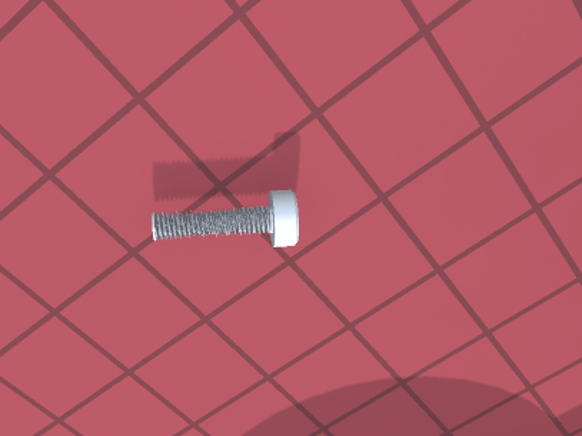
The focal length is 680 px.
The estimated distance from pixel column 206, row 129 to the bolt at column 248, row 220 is 1.0 inches.
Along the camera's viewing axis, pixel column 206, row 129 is 7.0 inches out.
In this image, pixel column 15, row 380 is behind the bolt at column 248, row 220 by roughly 1.1 inches.
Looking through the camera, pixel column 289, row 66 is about 6.8 inches away.
